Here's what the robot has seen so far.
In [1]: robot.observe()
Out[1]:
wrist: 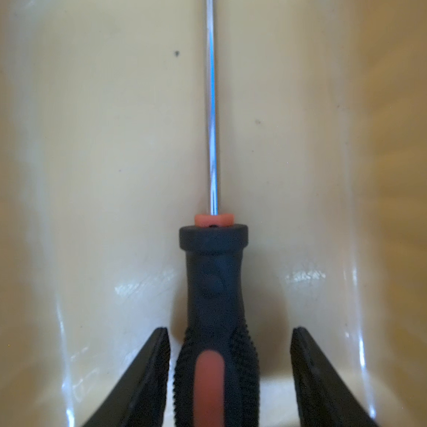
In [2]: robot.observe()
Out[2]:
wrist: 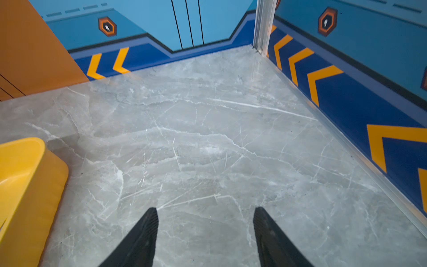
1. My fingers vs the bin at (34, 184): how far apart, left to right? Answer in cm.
Left 22.9 cm.
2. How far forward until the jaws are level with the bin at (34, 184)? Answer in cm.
Approx. 8.6 cm.
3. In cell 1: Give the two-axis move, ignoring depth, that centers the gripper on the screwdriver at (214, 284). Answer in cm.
Left 0.6 cm / up 2.8 cm.
